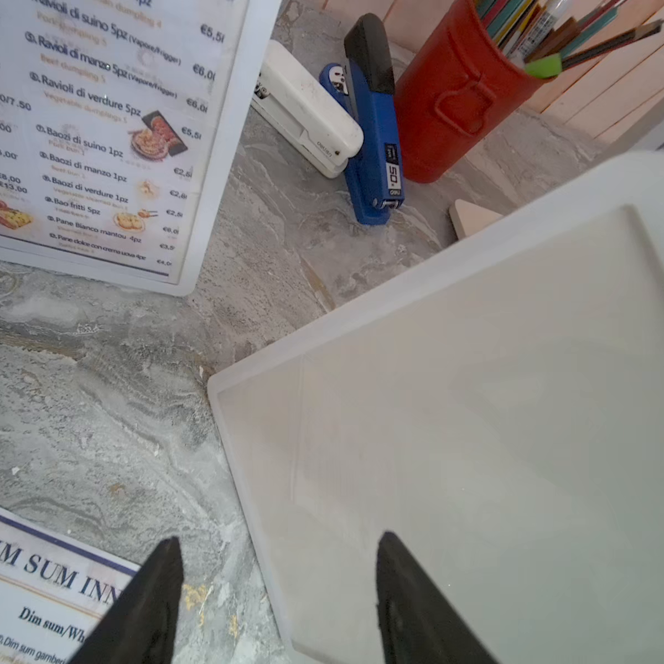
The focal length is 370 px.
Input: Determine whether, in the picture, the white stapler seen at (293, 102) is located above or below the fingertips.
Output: above
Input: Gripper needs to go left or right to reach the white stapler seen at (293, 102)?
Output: right
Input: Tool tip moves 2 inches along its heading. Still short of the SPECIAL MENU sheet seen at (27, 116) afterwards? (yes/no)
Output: yes
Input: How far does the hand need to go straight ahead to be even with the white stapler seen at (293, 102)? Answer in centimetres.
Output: about 27.1 centimetres
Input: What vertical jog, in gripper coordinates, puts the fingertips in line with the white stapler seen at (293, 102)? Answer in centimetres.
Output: 11.1 centimetres up
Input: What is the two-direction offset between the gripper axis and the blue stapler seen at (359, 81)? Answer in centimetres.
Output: 6.7 centimetres right, 12.7 centimetres up
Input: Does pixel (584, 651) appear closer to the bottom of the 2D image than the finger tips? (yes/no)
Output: yes
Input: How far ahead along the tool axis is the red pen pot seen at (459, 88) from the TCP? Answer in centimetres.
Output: about 26.5 centimetres
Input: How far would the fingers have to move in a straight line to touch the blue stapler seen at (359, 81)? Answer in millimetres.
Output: about 332 millimetres
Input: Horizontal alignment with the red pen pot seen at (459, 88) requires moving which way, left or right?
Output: right
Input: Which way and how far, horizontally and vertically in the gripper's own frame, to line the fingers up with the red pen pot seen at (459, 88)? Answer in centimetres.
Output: 13.6 centimetres right, 11.9 centimetres up
